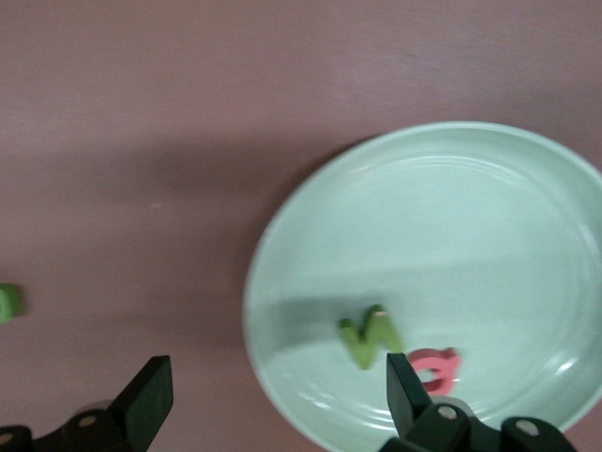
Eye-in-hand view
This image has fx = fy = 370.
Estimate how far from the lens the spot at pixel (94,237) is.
0.208m
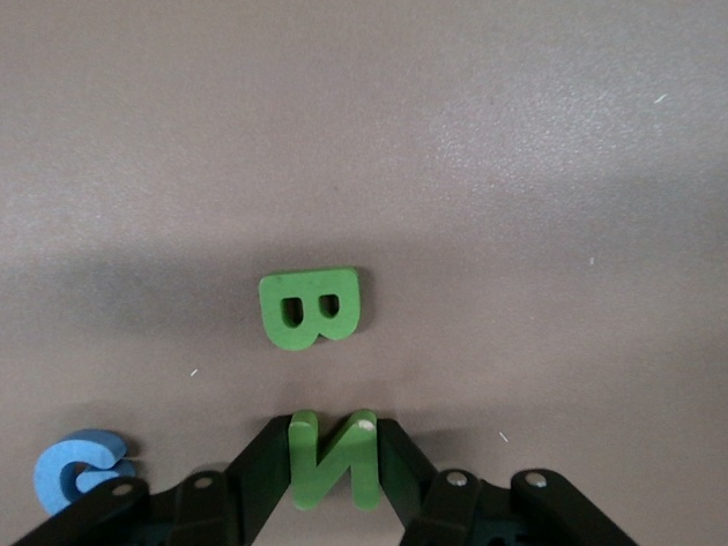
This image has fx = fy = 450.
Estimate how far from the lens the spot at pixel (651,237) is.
0.141m
